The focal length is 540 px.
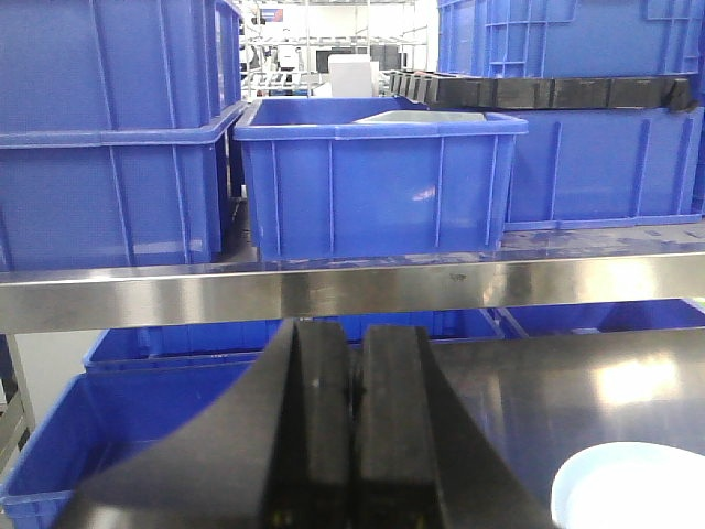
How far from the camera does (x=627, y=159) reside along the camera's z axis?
76.1cm

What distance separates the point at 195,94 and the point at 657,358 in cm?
59.4

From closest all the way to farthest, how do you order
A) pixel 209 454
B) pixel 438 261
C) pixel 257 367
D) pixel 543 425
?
1. pixel 209 454
2. pixel 257 367
3. pixel 543 425
4. pixel 438 261

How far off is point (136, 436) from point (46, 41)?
3.081ft

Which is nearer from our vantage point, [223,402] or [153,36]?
[223,402]

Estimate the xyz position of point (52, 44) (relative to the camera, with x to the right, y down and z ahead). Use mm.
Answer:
(-299, -204, 568)

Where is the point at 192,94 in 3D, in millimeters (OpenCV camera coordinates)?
(-164, -162, 602)

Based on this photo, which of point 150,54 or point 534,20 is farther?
point 534,20

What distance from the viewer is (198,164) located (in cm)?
61.1

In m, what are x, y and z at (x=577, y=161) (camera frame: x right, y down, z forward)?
(0.329, -0.110, 0.758)

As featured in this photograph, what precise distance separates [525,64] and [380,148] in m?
0.263

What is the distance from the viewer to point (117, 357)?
1.344m

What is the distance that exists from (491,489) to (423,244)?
0.609 meters

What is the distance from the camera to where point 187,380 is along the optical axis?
1196 mm

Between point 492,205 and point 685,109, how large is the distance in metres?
0.321

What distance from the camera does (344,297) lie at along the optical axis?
0.637 meters

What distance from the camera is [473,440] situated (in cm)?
8.0

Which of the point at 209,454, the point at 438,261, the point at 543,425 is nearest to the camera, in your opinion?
the point at 209,454

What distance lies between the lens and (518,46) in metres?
0.733

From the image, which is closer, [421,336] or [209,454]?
[209,454]

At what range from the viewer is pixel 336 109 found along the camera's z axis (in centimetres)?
98.4

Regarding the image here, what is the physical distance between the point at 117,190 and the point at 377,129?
29.9cm

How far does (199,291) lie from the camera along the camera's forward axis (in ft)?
2.033
